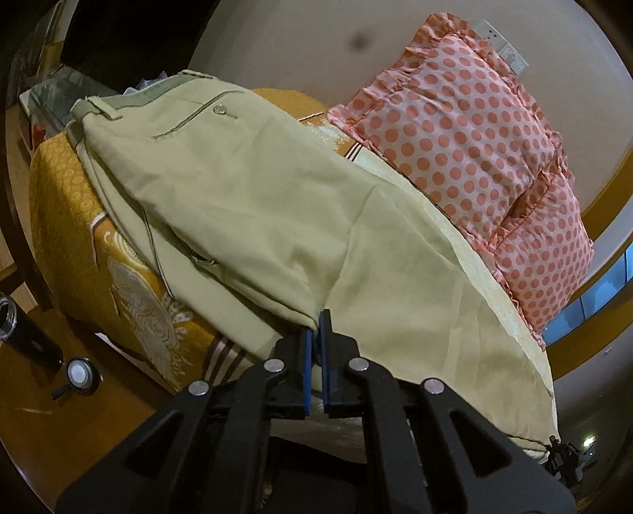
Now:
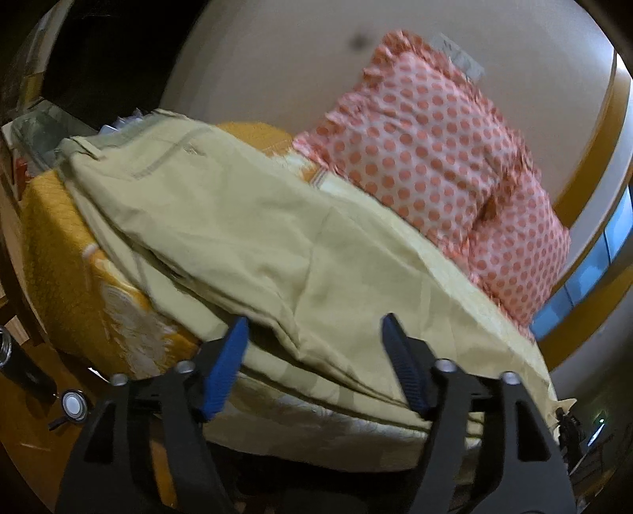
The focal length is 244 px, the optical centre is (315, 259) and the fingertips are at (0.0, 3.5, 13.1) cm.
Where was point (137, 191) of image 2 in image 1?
[155, 154]
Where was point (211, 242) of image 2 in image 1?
[238, 216]
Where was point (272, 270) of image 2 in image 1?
[305, 254]
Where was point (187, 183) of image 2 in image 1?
[215, 147]
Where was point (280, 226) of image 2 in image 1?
[318, 203]
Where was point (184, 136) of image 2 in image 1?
[213, 97]
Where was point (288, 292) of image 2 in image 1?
[320, 283]
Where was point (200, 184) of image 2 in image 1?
[229, 150]
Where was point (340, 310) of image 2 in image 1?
[373, 303]
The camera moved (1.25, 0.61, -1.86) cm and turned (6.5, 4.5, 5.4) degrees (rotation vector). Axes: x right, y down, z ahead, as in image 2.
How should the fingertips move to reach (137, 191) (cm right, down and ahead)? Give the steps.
Same point in image 1: (155, 154)
Lens distortion: too large to triangulate
Depth ≈ 13.3 cm
Right of the camera ≈ -12.5 cm
Down from the camera ≈ -4.8 cm
From the fingertips = (right, down, depth) - fingertips = (-12.5, -4.8, 13.3) - (0.0, 3.5, 13.1) = (-12.5, -8.3, 0.2) cm
Is that point where the fingertips would close? no
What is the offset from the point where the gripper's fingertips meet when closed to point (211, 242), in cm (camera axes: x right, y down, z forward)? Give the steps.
Same point in image 1: (238, 216)
Lens distortion: small
Corrected for the turn = (238, 216) rotated by (-6.5, -4.5, -5.4) degrees = (215, 252)
Parallax in y = 252 - 242 = 10 px
Pixels from centre = 252 - 259 = -7 px
Depth = (focal length · move down - pixels from centre · move ahead) / parallax = (244 · 0.61 - (-7) · (-1.86)) / 10 = (148.84 - 13.02) / 10 = 135.82 / 10 = 13.6 cm
Right of the camera ≈ -6.2 cm
Down from the camera ≈ -1.0 cm
From the fingertips = (right, down, depth) - fingertips = (-6.2, -1.0, 13.6) - (0.0, 3.5, 13.1) = (-6.2, -4.5, 0.5) cm
Is that point where the fingertips would close? no
